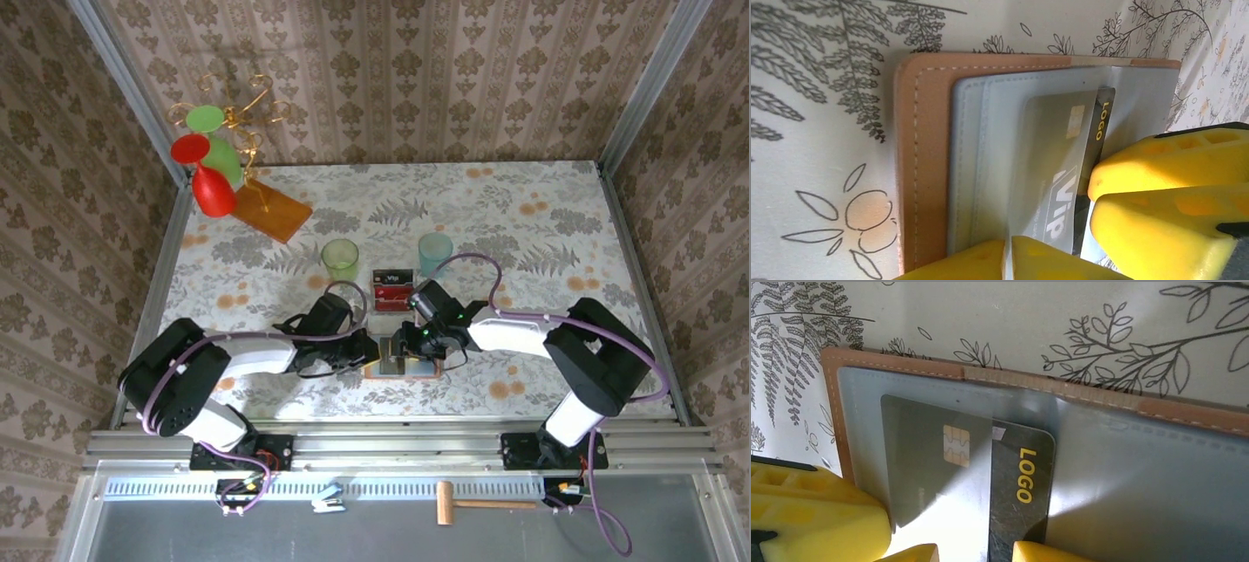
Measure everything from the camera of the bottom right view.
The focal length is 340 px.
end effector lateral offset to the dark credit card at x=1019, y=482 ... 1.1 cm to the right
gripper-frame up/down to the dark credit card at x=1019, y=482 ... 2.2 cm up
